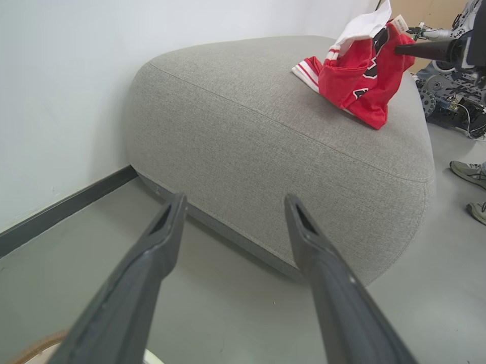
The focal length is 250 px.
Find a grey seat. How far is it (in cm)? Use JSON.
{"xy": [261, 116], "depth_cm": 35.1}
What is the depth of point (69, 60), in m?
0.359
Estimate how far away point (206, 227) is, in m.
0.569
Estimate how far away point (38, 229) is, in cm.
44.9
